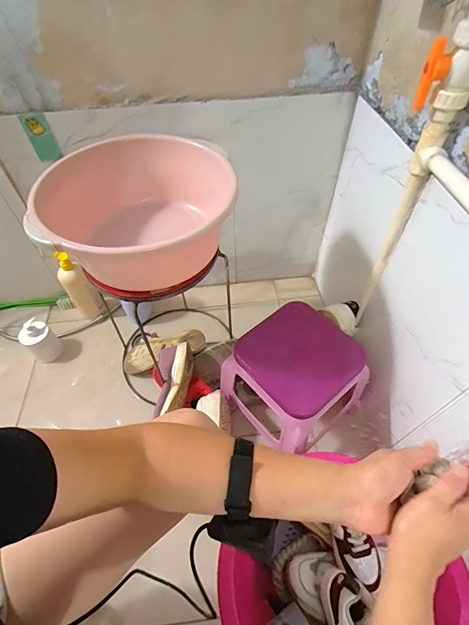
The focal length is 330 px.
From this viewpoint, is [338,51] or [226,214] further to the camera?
[338,51]

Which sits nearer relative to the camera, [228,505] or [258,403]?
[228,505]

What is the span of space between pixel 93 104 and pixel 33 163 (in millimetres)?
204

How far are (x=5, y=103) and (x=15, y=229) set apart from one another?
32.5 centimetres

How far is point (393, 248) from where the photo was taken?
67.0cm

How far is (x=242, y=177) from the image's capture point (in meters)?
0.896

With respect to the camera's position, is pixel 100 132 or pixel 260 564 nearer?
pixel 260 564

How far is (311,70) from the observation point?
0.732 m

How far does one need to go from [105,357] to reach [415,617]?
918 millimetres

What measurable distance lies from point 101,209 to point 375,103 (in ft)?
2.078

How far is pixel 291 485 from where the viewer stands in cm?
32.9

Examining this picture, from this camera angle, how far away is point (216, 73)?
2.395 feet

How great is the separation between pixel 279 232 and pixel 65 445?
896mm

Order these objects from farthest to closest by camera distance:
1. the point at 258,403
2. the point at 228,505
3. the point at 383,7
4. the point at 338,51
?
the point at 258,403
the point at 338,51
the point at 383,7
the point at 228,505

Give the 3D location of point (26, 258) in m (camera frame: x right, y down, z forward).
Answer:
(-0.633, -0.163, 1.001)

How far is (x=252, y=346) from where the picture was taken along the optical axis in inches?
29.76

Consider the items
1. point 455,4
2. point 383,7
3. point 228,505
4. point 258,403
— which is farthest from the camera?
point 258,403

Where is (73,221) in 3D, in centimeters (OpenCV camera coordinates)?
(-33.3, -18.7, 67.9)

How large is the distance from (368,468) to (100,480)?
0.258 metres

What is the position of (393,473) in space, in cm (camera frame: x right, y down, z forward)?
(15.9, 16.1, 32.9)

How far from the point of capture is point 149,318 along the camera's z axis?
3.585 feet

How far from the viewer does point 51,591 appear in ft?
1.191

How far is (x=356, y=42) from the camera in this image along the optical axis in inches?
27.89
